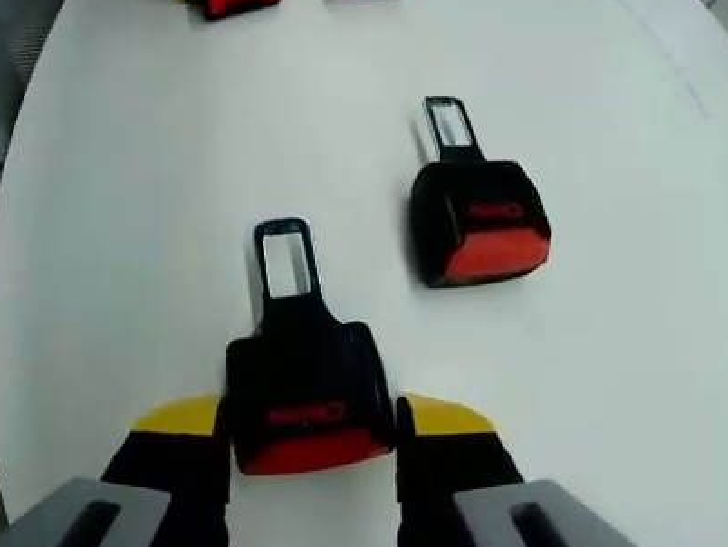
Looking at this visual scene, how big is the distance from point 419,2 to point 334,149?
165 mm

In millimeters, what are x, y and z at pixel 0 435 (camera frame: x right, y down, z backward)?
(-153, 79, -100)

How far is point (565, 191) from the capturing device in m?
0.195

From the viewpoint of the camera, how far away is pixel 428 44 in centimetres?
21.6

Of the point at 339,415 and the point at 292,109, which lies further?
the point at 292,109

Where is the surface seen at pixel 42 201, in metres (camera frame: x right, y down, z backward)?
(-0.156, -0.033, -0.138)

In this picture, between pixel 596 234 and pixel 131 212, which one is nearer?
pixel 131 212

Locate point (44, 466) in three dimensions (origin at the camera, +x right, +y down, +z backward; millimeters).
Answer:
(-126, 86, -103)

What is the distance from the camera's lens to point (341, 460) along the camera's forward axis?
0.111 meters

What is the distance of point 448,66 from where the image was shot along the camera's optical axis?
8.31 inches

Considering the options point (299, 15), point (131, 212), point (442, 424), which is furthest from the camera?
point (299, 15)

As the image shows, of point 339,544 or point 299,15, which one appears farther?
point 299,15

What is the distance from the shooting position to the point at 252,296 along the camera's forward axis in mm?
146

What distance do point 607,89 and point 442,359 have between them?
26.9cm

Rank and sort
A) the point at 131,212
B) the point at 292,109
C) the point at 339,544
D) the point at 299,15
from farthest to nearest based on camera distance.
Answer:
the point at 299,15, the point at 292,109, the point at 131,212, the point at 339,544

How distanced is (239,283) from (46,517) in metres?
0.114

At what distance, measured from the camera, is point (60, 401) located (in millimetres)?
115

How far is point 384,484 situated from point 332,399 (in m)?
0.050

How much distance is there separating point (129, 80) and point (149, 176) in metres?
0.075

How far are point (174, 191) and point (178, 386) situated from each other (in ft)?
0.281

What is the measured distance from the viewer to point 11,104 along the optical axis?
15.2cm

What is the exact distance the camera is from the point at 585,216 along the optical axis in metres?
0.192

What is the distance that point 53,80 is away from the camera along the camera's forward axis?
16.1 cm
